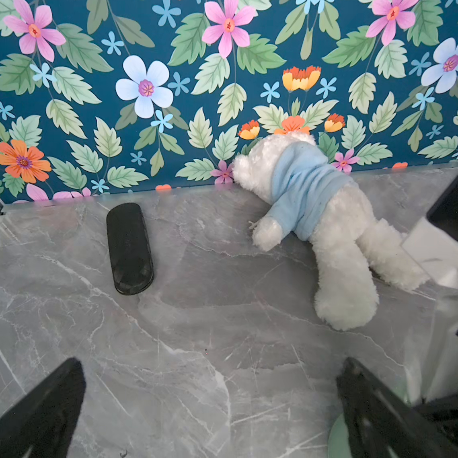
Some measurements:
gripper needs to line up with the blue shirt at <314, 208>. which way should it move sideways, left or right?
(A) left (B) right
B

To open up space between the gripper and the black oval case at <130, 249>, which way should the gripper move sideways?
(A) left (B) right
B

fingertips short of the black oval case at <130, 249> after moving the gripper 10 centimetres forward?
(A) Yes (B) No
A

